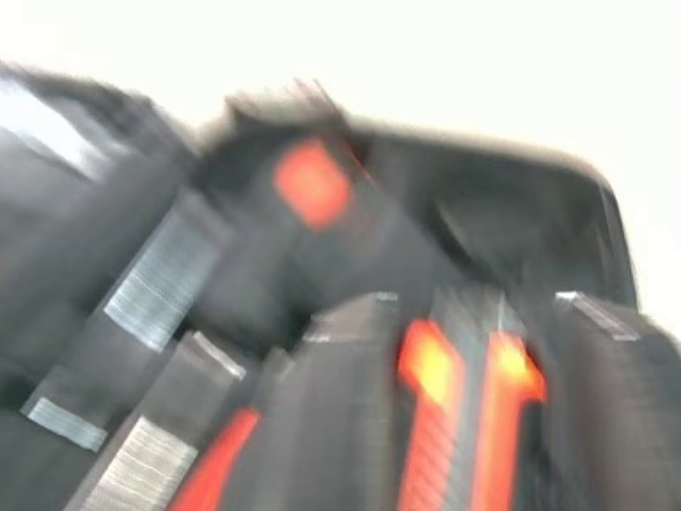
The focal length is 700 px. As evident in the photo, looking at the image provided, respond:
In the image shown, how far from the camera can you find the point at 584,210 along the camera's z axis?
0.725 feet

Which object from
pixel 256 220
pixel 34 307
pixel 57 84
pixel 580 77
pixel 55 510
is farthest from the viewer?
pixel 580 77

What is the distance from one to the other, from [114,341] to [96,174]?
0.213 ft

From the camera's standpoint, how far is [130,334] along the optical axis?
6.87 inches

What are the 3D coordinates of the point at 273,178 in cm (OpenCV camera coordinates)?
(-2.0, -2.3, 21.8)

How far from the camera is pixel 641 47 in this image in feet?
1.46

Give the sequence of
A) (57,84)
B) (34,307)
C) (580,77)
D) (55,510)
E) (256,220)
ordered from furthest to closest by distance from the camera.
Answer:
(580,77) → (57,84) → (256,220) → (34,307) → (55,510)

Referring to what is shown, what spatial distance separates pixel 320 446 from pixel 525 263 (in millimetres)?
158

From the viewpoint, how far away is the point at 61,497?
14.9cm

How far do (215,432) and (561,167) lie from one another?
0.471 ft

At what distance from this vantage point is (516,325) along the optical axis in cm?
18.2

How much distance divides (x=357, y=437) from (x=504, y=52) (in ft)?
1.35

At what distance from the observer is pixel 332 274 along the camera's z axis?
195 millimetres

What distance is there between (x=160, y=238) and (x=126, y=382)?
0.05m

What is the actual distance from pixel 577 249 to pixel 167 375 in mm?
126

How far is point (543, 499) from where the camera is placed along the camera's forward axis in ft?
0.44

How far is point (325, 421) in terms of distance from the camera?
6.8cm

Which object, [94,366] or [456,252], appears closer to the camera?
[94,366]

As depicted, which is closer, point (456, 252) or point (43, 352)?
point (43, 352)

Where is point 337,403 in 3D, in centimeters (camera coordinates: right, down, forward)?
(0.0, 1.5, 7.0)

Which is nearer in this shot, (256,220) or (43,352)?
(43,352)

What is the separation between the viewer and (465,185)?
0.750 feet

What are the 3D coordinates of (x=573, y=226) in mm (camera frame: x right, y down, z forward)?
(74, -9, 218)
